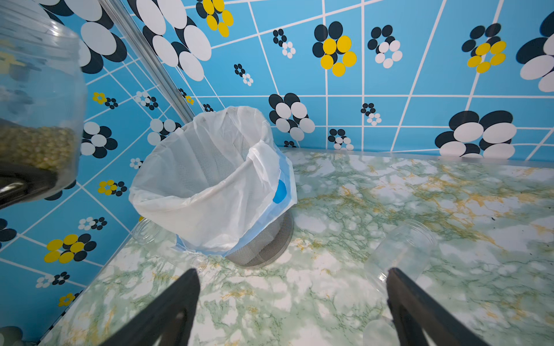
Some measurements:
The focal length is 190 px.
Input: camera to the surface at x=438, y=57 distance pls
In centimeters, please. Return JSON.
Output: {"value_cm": 40.9}
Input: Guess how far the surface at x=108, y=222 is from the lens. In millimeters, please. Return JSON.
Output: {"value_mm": 611}
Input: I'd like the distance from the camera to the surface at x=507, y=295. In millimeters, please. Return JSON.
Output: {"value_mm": 316}
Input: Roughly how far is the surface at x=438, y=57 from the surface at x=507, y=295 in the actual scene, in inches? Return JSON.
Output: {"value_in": 16.8}
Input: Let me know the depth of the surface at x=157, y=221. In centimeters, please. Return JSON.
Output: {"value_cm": 27.0}
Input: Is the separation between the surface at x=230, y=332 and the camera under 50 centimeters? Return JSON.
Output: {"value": true}
